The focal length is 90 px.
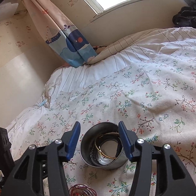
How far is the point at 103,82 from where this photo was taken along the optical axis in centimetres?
44.7

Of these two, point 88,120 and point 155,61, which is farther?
point 155,61

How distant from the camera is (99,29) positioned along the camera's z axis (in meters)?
0.775

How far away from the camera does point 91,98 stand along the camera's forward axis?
15.56 inches

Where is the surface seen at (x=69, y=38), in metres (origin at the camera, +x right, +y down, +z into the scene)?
(-0.277, -0.585, 0.748)

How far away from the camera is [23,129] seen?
1.210 ft

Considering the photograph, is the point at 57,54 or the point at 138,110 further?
the point at 57,54

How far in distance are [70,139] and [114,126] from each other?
121mm

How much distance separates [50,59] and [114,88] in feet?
3.536

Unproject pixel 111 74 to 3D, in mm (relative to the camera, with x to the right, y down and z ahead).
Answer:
(69, -122, 475)

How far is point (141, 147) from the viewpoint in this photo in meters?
0.063

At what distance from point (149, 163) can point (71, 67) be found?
0.893 meters

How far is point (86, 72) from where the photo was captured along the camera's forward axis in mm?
747

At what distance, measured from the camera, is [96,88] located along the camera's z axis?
17.16 inches

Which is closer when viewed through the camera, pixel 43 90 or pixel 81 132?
pixel 81 132

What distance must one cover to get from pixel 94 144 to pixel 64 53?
890mm

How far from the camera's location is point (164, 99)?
0.527ft

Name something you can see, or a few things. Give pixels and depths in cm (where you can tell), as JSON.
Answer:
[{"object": "shiny metal tin", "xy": [103, 145], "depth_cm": 20.0}, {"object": "dark beaded band", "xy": [92, 156]}, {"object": "twisted gold-coloured wire bangle", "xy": [104, 155]}]
